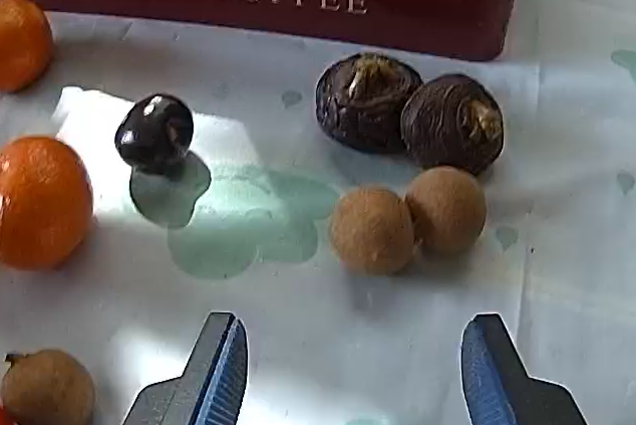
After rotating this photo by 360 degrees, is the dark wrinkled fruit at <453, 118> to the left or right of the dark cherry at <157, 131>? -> right
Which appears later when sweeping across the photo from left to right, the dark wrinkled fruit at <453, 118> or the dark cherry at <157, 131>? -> the dark wrinkled fruit
